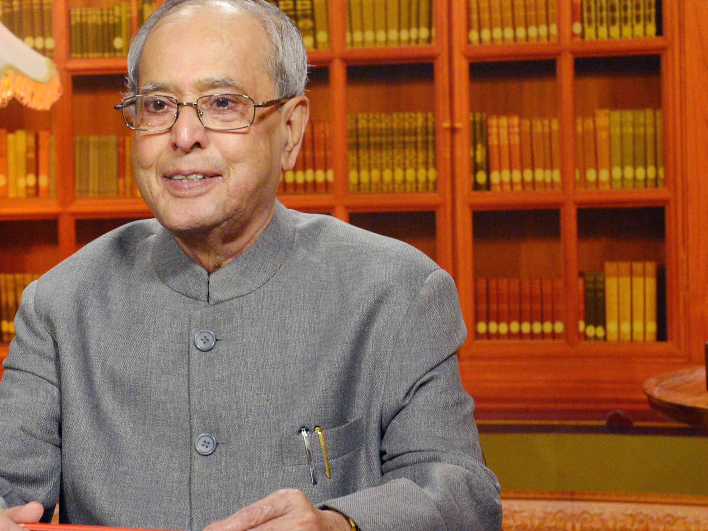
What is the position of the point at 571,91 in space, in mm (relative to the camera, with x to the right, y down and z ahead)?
(696, -559, 4619)

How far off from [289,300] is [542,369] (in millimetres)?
2893

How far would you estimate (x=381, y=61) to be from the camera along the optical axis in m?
4.68

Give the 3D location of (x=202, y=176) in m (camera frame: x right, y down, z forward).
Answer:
(-0.19, -0.11, 1.79)

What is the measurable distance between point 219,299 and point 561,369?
2920 mm

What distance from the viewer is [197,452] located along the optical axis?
1748mm

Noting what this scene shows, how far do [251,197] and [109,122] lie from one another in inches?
121

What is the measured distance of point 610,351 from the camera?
4.61 m

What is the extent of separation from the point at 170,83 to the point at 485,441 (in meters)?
2.87

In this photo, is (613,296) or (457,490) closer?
(457,490)

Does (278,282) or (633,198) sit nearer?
(278,282)

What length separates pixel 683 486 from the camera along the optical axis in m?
4.41

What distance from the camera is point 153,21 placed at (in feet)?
5.96

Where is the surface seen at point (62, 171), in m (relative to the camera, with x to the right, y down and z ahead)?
(-0.97, -0.31, 4.66)

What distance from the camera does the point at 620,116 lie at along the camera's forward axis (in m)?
4.62

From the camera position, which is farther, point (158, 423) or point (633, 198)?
point (633, 198)

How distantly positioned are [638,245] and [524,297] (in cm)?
40

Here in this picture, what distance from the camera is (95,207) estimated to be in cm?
466

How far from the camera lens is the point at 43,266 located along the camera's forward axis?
4781 millimetres

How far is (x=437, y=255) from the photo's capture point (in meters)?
4.68

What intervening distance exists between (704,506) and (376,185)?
1.43 metres
